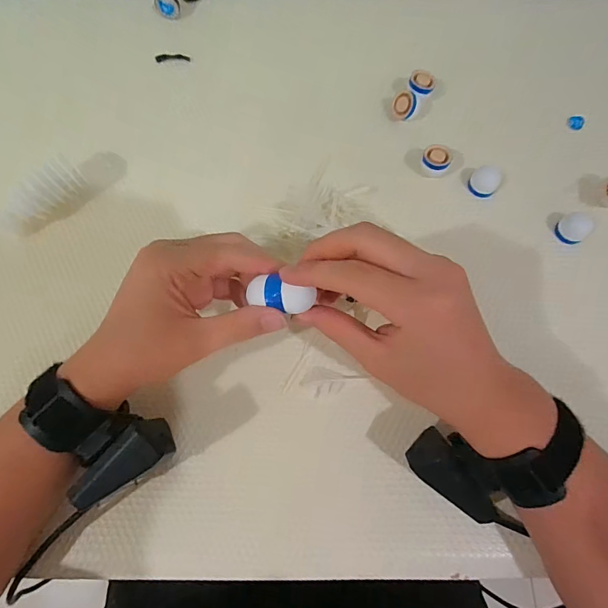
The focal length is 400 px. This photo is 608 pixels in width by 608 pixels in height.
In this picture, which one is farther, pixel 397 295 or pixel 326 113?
pixel 326 113

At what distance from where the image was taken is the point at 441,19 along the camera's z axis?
1.441ft

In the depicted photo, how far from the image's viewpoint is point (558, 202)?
38.3cm

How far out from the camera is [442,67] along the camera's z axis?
43.3 cm

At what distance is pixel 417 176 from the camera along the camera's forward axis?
392 millimetres

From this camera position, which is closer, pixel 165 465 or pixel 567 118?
pixel 165 465

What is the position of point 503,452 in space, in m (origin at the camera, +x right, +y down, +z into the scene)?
(0.119, 0.089, 0.236)

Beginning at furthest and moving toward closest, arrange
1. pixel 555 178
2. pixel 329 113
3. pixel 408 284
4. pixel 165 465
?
pixel 329 113 → pixel 555 178 → pixel 165 465 → pixel 408 284

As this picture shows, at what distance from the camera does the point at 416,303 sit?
0.206 meters

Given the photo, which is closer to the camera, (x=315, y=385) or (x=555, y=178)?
(x=315, y=385)

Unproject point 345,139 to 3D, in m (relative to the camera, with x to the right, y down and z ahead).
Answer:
(0.047, -0.188, 0.453)

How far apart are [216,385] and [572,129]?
43.9 cm

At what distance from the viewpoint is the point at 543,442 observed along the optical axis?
0.231 metres

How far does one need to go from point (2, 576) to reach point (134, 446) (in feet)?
0.448

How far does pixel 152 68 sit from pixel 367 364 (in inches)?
15.91

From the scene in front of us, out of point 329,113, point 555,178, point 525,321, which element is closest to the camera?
point 525,321

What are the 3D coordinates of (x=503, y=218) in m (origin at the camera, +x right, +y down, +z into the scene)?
(0.191, -0.082, 0.379)

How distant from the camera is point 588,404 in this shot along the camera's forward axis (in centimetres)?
33.3

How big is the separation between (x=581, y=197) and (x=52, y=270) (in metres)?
0.519

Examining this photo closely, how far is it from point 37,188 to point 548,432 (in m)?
0.446

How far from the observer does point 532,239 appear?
36.9 cm

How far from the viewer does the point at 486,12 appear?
0.438m

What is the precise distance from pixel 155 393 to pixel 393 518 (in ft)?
0.708
